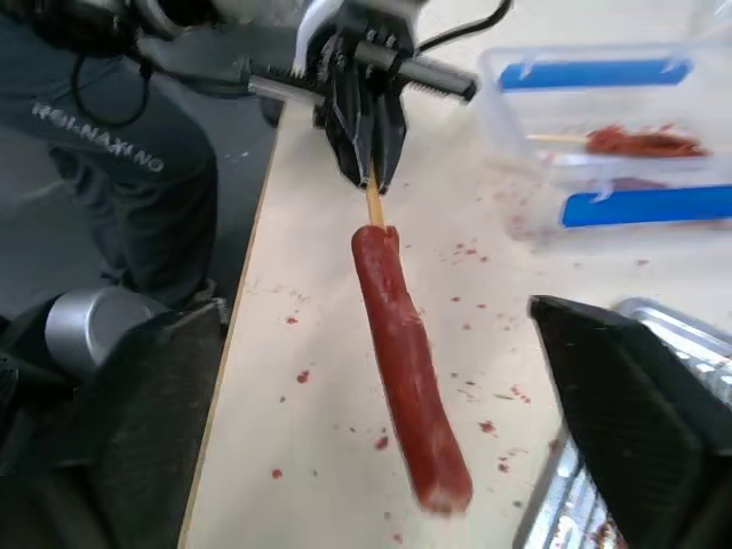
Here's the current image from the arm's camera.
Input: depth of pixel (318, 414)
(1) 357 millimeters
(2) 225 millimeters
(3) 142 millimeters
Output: 2
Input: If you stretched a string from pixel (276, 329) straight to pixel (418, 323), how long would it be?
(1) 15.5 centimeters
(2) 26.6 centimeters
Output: 1
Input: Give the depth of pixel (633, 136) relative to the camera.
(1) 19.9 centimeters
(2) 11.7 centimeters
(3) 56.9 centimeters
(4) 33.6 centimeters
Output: 4
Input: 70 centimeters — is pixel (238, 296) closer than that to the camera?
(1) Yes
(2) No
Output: 1
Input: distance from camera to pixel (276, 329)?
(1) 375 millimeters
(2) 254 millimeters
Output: 2
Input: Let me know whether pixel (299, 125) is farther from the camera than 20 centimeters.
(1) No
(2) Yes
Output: 2
